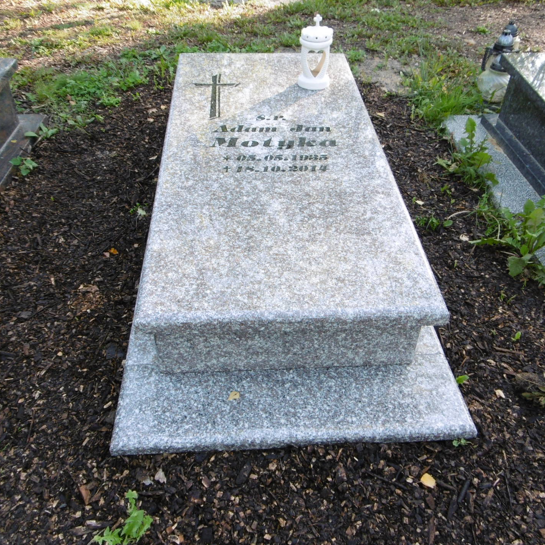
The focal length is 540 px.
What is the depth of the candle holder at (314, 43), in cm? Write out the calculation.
Endpoints: (317, 14), (312, 89)
True span ≈ 32.2 cm
Span in the image = sqrt((317 - 312)^2 + (89 - 14)^2) = 75 px
Depth = focal length * true span / span in the image = 540 * 32.2 / 75 = 231.8 cm
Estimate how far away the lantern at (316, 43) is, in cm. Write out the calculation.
Endpoints: (318, 14), (312, 89)
True span ≈ 32.2 cm
Span in the image = sqrt((318 - 312)^2 + (89 - 14)^2) = 75 px
Depth = focal length * true span / span in the image = 540 * 32.2 / 75 = 231.8 cm
